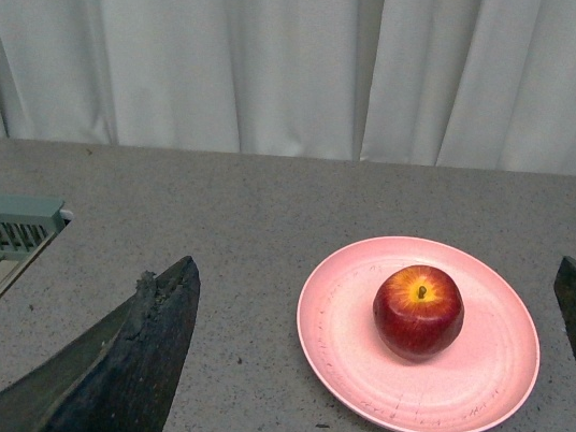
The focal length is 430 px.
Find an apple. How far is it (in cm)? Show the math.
Location: (418, 303)
Opposite edges: (378, 332), (459, 291)
Size in pixels = √((459 - 378)² + (332 - 291)²) = 91 px
True size ≈ 7.9 cm
Depth = focal length × true size / size in pixels = 430 × 7.9 / 91 = 37.3 cm
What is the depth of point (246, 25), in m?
0.610
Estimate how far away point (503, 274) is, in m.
0.507
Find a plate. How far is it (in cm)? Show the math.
Location: (457, 394)
Opposite edges: (306, 281), (529, 392)
Size in pixels = √((529 - 306)² + (392 - 281)²) = 249 px
True size ≈ 22.2 cm
Depth = focal length × true size / size in pixels = 430 × 22.2 / 249 = 38.3 cm
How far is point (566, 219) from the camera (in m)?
0.609
